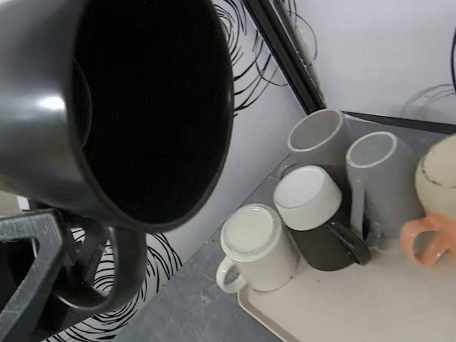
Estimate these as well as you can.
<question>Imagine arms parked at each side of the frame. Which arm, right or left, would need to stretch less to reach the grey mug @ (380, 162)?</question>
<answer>right</answer>
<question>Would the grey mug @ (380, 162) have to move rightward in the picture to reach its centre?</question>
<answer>no</answer>
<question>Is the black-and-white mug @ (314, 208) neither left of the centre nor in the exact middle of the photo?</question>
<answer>yes</answer>
